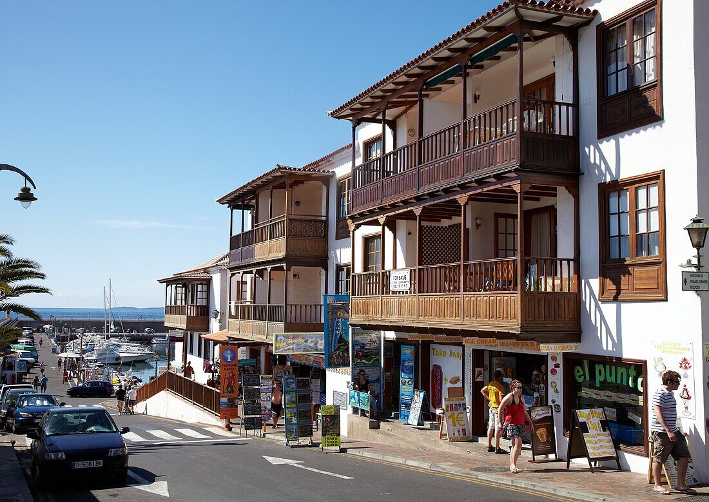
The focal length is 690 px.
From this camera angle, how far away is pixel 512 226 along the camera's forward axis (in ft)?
63.4

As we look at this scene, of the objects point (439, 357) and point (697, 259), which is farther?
point (439, 357)

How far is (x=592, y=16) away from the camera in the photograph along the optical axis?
1461cm

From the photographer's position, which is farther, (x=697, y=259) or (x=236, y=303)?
(x=236, y=303)

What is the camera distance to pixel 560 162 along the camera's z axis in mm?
14766

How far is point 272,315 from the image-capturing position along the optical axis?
29.4 m

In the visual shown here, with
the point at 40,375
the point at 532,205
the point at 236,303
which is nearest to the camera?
the point at 532,205

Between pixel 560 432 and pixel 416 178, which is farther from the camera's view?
pixel 416 178

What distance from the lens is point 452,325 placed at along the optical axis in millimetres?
16203

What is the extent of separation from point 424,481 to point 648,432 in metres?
4.34

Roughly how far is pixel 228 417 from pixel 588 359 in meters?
16.0

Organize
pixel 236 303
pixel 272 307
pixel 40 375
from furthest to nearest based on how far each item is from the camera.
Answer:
pixel 40 375 > pixel 236 303 > pixel 272 307

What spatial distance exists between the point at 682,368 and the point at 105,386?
177ft

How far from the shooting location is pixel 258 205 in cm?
3391

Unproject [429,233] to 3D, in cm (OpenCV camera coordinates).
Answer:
(229, -53, 2122)

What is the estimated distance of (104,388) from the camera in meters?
57.7

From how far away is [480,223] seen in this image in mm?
19234

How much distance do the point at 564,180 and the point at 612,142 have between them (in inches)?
48.8

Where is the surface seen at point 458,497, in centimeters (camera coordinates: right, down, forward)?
(170, 404, 1137)

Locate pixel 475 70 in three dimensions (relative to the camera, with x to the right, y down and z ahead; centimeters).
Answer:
(333, -498, 1916)

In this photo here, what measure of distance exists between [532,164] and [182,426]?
20162mm

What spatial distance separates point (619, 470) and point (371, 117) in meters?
13.5

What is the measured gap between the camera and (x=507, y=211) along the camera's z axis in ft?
63.3
